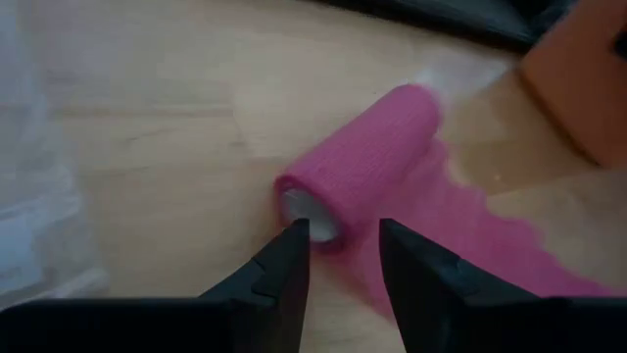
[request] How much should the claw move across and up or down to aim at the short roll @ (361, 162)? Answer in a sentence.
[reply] The alignment correction needed for the short roll @ (361, 162) in the tool frame is 0.9 cm right and 1.8 cm up.
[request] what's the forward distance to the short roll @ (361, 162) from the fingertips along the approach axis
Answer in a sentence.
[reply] Measured along the approach axis, the fingertips are short of the short roll @ (361, 162) by 2.8 cm.
